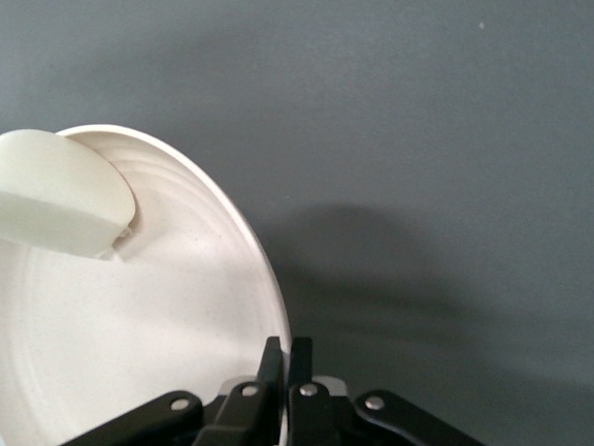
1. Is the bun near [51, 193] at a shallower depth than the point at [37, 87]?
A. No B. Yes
B.
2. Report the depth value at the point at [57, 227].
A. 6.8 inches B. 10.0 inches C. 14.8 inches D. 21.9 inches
A.
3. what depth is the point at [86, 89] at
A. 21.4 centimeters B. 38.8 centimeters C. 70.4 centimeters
B.
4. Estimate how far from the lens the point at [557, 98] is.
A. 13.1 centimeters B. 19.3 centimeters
B.
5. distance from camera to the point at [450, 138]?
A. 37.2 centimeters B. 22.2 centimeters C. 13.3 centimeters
B.
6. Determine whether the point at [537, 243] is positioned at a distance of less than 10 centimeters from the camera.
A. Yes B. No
B.
